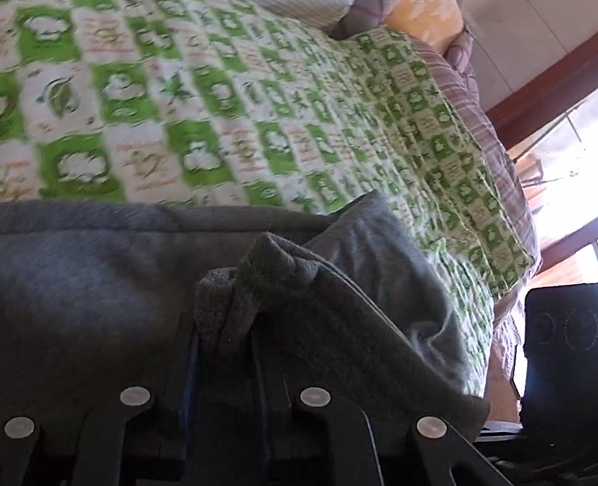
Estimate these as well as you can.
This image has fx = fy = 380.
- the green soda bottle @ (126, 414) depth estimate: not in the image
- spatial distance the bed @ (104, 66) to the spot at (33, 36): 4.4cm
